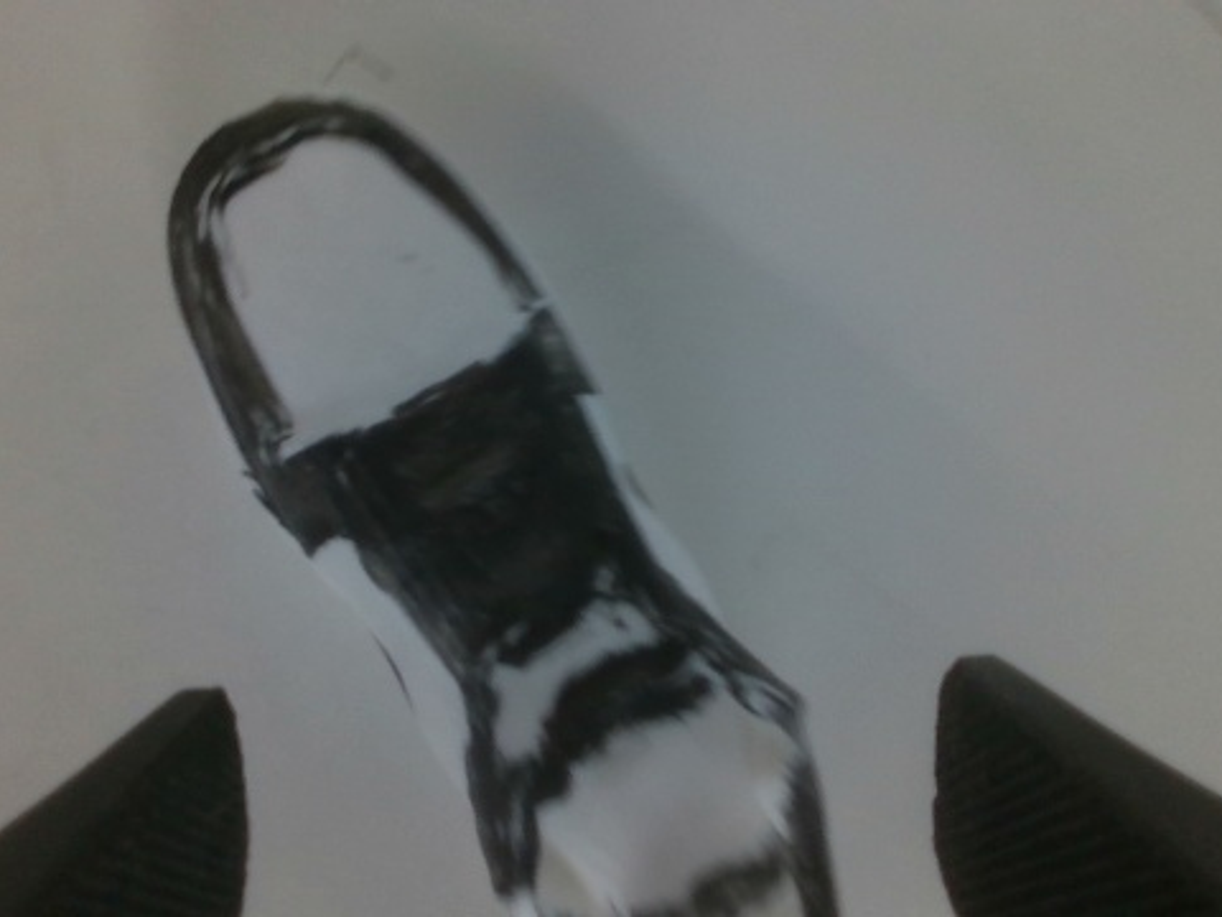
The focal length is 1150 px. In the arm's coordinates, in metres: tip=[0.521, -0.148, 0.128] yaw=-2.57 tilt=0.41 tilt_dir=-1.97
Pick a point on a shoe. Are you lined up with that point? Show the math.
Shoe: at (614, 734)
Spot straight below the gripper: (494, 646)
Error right in the image ~ 0.014 m
Error up in the image ~ -0.011 m
Image right, in the arm's axes = (cos(yaw), sin(yaw)) = (cos(-2.57), sin(-2.57)) = (-0.841, -0.541)
Image up, in the arm's axes = (-sin(yaw), cos(yaw)) = (0.541, -0.841)
Move = error right * image right + error up * image up = 0.014 * (-0.841, -0.541) + (-0.011) * (0.541, -0.841) = (-0.018, 0.002) m
New position = tip + move = (0.521, -0.148) + (-0.018, 0.002) = (0.503, -0.146) m
Length of the move = sqrt((-0.018)**2 + 0.002**2) = 0.018 m
Lined up (within 0.02 m)? 0.018 < 0.02, so yes
